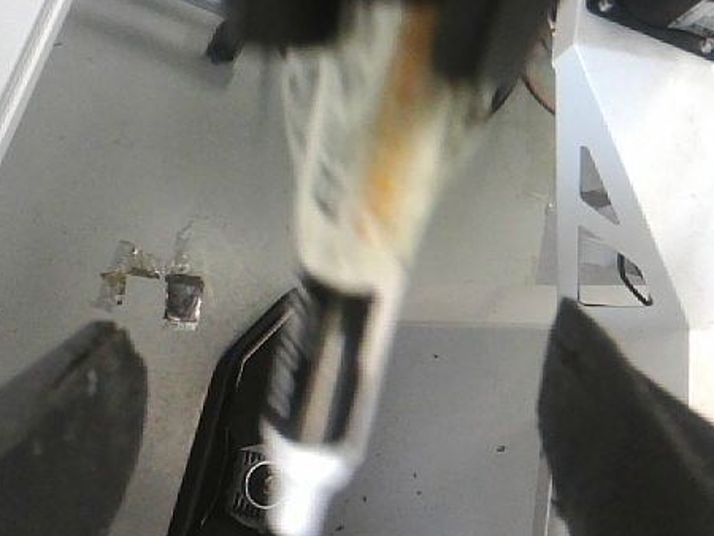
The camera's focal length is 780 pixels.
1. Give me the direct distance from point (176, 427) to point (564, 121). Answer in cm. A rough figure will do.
72
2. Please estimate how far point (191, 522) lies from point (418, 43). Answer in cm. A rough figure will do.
94
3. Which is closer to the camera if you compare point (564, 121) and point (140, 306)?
point (564, 121)
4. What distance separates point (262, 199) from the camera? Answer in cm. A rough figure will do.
114
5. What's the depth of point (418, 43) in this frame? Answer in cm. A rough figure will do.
8
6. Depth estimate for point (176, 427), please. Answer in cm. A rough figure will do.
103
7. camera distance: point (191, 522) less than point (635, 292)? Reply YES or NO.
NO
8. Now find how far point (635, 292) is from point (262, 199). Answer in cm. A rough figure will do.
70
